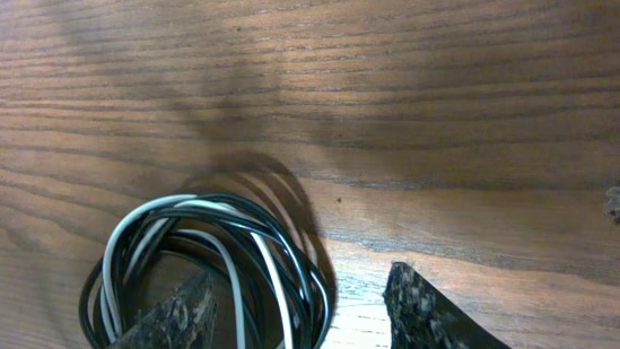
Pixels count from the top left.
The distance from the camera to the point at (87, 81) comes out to 204mm.
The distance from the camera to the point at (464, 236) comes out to 148mm.
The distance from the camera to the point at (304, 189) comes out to 167mm.
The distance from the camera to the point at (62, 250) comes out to 206mm.
